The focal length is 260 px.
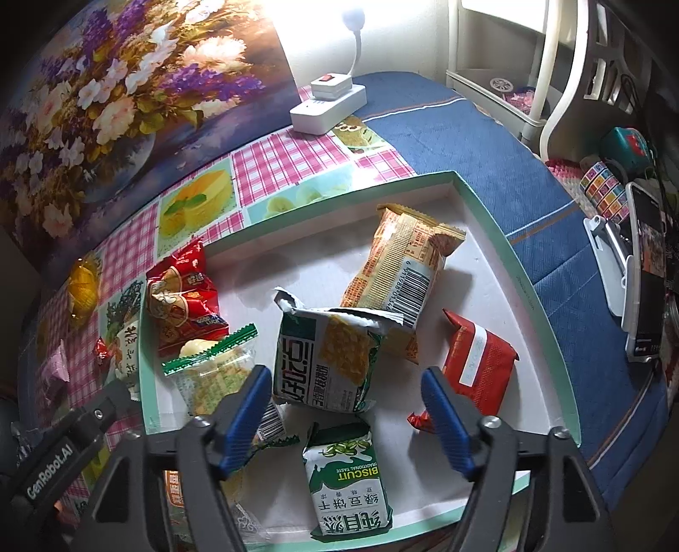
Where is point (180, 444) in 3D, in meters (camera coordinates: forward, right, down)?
(0.058, -0.049, 0.043)

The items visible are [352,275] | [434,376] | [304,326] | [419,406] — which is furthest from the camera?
[352,275]

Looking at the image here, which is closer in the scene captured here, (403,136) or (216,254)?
(216,254)

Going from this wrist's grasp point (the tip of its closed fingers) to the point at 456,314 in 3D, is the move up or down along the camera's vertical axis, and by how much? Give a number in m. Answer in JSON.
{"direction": "up", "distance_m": 0.026}

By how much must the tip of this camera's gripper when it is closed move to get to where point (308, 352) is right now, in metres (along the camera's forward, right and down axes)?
(0.001, -0.019, -0.010)

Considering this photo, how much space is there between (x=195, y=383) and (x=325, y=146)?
26.5cm

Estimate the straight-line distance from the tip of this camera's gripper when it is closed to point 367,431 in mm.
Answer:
38

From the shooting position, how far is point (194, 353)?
0.474 feet

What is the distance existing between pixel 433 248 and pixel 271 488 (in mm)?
193

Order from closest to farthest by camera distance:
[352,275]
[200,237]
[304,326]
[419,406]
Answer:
[304,326]
[419,406]
[352,275]
[200,237]

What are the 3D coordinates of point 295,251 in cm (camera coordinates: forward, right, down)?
(20.6, -3.9, -3.9)

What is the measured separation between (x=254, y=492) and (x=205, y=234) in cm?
23.7

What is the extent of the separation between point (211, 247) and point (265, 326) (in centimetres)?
8.0

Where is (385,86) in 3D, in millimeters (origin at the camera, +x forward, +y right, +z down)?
(314, 66, -342)

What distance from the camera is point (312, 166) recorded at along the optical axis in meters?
0.25

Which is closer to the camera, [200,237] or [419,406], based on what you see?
[419,406]

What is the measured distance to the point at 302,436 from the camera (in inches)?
5.98

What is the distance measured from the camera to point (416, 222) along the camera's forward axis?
0.16m

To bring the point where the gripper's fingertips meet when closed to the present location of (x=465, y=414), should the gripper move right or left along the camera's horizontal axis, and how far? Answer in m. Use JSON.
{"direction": "right", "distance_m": 0.040}

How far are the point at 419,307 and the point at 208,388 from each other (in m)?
0.13

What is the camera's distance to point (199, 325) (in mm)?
174

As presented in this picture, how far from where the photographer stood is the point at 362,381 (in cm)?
12.7

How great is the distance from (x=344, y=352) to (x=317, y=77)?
1.473 ft

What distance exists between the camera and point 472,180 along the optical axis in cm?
21.5

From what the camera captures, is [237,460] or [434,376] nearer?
[237,460]

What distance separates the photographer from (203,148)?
270mm

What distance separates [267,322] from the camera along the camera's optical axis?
0.611 feet
